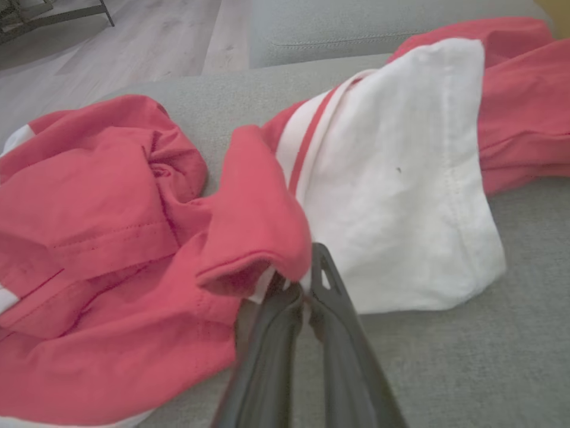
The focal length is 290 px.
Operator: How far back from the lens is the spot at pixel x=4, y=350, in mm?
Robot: 142 mm
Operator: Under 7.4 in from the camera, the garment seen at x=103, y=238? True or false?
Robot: true
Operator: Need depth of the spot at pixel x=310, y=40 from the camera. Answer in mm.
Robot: 480 mm
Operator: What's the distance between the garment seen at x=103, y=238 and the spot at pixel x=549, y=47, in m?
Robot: 0.278 m
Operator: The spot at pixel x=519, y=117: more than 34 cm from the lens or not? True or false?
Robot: false
